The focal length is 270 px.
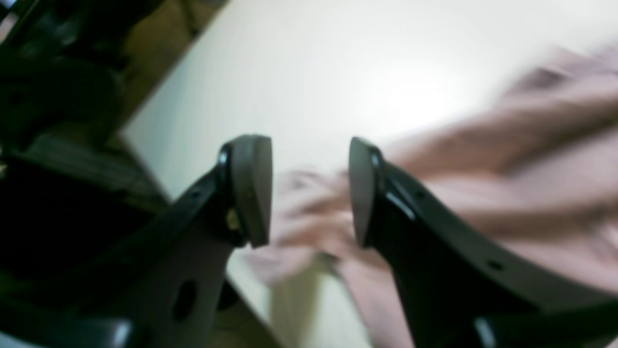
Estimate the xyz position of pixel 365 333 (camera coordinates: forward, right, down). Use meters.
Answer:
(0.210, 0.044, 0.127)

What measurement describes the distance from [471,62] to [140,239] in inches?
11.55

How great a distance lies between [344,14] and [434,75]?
15.4 cm

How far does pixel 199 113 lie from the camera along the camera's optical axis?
374 mm

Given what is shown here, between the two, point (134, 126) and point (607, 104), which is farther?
point (134, 126)

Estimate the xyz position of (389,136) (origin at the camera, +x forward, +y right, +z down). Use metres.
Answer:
(0.252, 0.077, -0.036)

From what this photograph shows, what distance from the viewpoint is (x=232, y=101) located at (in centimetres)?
35.7

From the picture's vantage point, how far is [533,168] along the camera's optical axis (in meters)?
0.206

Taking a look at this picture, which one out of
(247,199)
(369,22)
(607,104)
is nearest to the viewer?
(247,199)

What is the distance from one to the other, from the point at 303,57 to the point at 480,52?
0.632 feet

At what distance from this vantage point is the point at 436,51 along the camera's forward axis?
0.874ft

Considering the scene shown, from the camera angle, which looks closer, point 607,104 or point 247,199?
point 247,199

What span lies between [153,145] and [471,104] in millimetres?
405

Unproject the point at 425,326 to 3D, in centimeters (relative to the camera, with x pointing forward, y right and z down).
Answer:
(7.1, 3.1, 4.1)

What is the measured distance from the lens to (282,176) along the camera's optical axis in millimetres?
285

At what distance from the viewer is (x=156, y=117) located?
0.411 meters

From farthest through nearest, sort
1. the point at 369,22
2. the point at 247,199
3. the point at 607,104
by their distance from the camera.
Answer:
the point at 369,22 > the point at 607,104 > the point at 247,199

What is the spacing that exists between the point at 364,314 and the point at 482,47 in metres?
0.265

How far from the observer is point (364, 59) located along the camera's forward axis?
0.980ft

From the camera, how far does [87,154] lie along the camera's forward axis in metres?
0.632

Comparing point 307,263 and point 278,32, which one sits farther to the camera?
point 278,32

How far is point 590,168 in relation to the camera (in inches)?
7.50

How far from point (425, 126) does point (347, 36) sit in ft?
0.518
